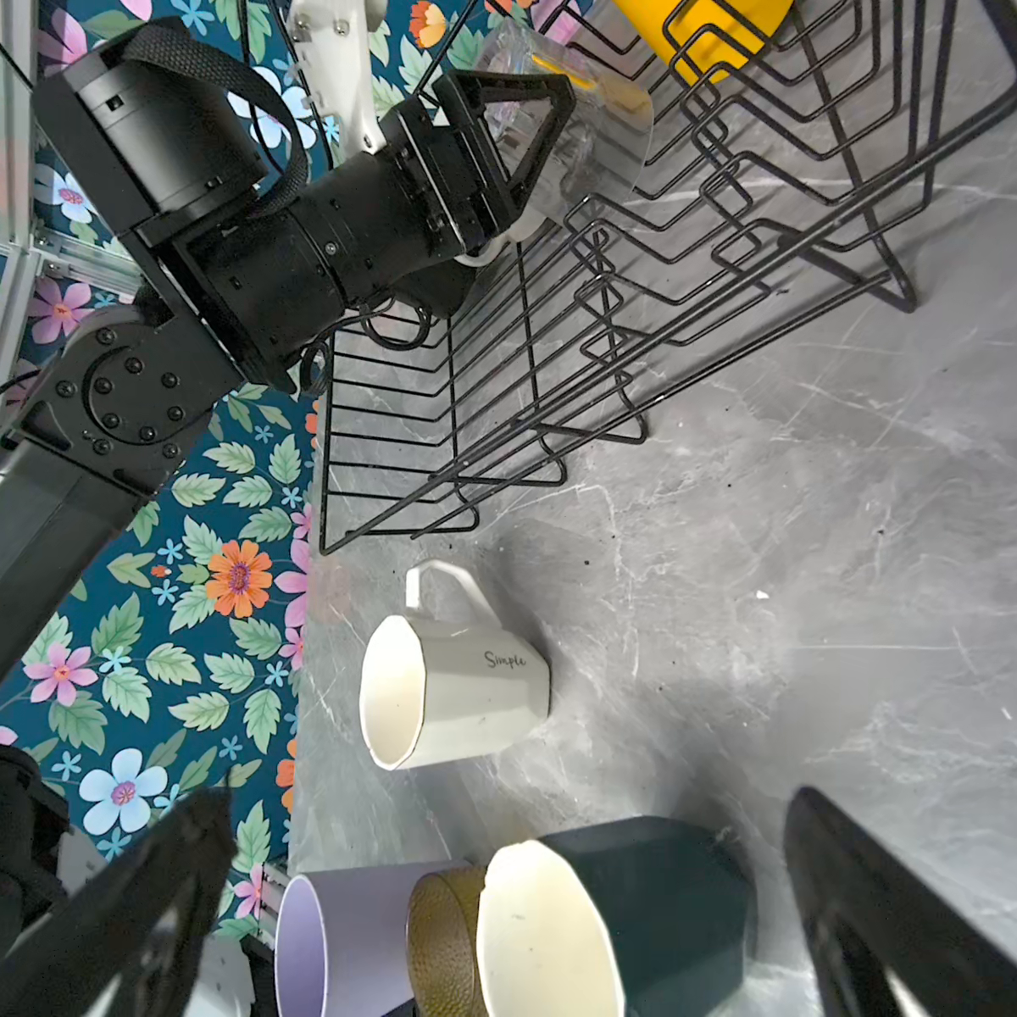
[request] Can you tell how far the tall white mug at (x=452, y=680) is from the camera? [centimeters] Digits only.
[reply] 33.3
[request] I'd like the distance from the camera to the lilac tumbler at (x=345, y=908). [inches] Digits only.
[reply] 13.6
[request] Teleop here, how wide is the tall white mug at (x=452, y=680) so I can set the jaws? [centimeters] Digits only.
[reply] 11.0
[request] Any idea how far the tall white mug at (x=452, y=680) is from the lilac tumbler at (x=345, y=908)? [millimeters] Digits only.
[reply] 152
